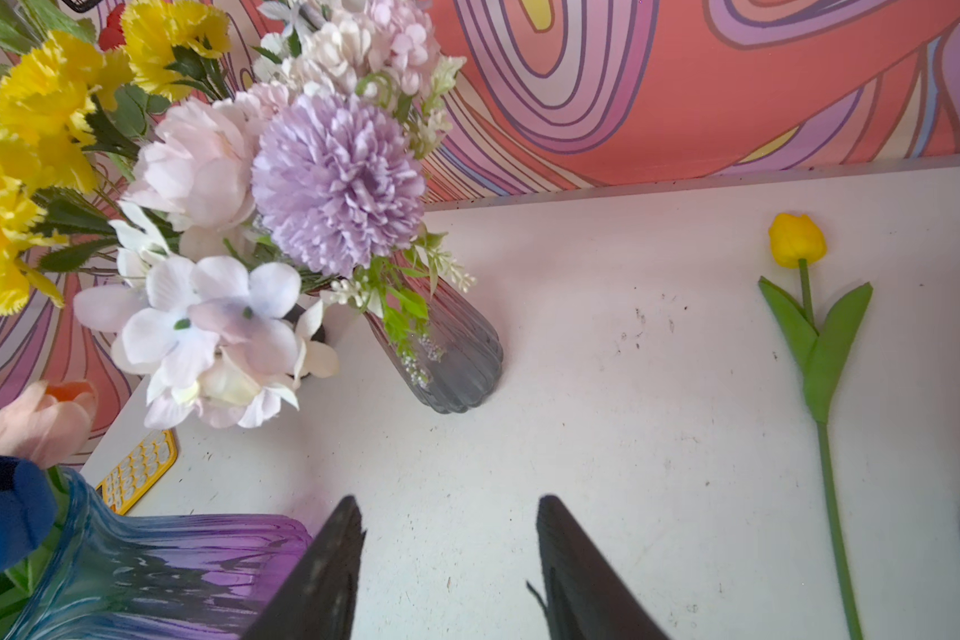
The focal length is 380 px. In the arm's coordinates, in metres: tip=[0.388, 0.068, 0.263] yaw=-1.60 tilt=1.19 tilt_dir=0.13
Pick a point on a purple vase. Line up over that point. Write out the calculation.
Purple vase: at (177, 575)
Spot straight below the gripper: (578, 598)
Offset right in the picture ≈ -0.263 m
Offset up in the picture ≈ 0.008 m
Picture right, in the arm's axes = (cos(yaw), sin(yaw)) = (cos(-1.60), sin(-1.60)) = (-0.029, -1.000)
Picture up, in the arm's axes = (-sin(yaw), cos(yaw)) = (1.000, -0.029)
Move = offset right * picture right + offset up * picture up = -0.263 * (-0.029, -1.000) + 0.008 * (1.000, -0.029) = (0.016, 0.263) m
Target = tip + move = (0.388, 0.068) + (0.016, 0.263) = (0.404, 0.331) m
Distance to move = sqrt(0.016^2 + 0.263^2) = 0.263 m
Already lined up (within 0.02 m)? 0.263 >= 0.02, so no
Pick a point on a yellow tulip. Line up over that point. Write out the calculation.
Yellow tulip: at (797, 241)
Spot straight below the gripper: (578, 598)
Offset right in the picture ≈ 0.234 m
Offset up in the picture ≈ 0.223 m
Picture right, in the arm's axes = (cos(yaw), sin(yaw)) = (cos(-1.60), sin(-1.60)) = (-0.029, -1.000)
Picture up, in the arm's axes = (-sin(yaw), cos(yaw)) = (1.000, -0.029)
Move = offset right * picture right + offset up * picture up = 0.234 * (-0.029, -1.000) + 0.223 * (1.000, -0.029) = (0.216, -0.240) m
Target = tip + move = (0.388, 0.068) + (0.216, -0.240) = (0.604, -0.172) m
Distance to move = sqrt(0.216^2 + (-0.240)^2) = 0.323 m
Already lined up (within 0.02 m)? 0.323 >= 0.02, so no
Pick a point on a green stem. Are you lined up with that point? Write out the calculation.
Green stem: at (805, 274)
Spot straight below the gripper: (578, 598)
Offset right in the picture ≈ 0.230 m
Offset up in the picture ≈ 0.201 m
Picture right, in the arm's axes = (cos(yaw), sin(yaw)) = (cos(-1.60), sin(-1.60)) = (-0.029, -1.000)
Picture up, in the arm's axes = (-sin(yaw), cos(yaw)) = (1.000, -0.029)
Move = offset right * picture right + offset up * picture up = 0.230 * (-0.029, -1.000) + 0.201 * (1.000, -0.029) = (0.194, -0.236) m
Target = tip + move = (0.388, 0.068) + (0.194, -0.236) = (0.582, -0.168) m
Distance to move = sqrt(0.194^2 + (-0.236)^2) = 0.306 m
Lined up (within 0.02 m)? 0.306 >= 0.02, so no
